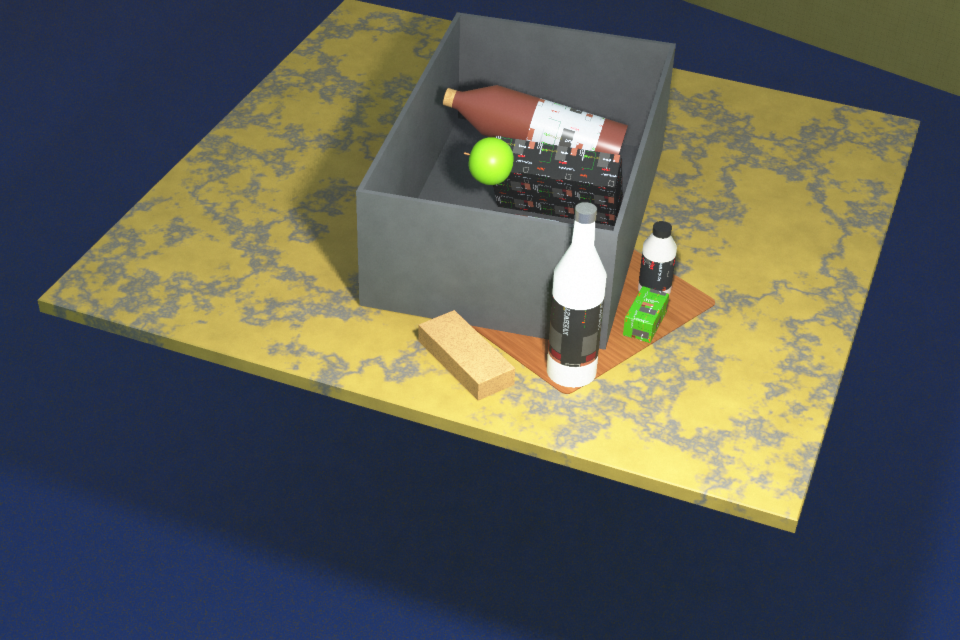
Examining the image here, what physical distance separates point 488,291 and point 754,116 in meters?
0.848

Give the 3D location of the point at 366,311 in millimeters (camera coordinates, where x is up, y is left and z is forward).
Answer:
(14, 181, 2356)

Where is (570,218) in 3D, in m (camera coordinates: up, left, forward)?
(0.176, -0.157, 2.561)

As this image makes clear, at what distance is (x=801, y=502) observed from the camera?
6.746 ft

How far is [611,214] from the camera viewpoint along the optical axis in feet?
8.218

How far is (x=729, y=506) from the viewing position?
206.2cm

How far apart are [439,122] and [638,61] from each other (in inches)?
14.66

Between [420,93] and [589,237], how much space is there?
542mm

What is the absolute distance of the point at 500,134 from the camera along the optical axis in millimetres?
2490

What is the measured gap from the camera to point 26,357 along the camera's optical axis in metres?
3.513

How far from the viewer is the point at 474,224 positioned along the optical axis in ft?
7.248

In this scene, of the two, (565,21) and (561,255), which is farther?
(565,21)

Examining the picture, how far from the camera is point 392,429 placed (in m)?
3.357

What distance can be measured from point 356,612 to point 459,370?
914 mm

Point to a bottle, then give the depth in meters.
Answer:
(658, 259), 2.348 meters

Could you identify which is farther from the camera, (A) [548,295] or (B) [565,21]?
(B) [565,21]

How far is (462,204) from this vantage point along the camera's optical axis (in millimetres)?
2586

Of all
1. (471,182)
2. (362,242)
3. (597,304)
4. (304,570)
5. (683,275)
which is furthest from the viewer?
(304,570)
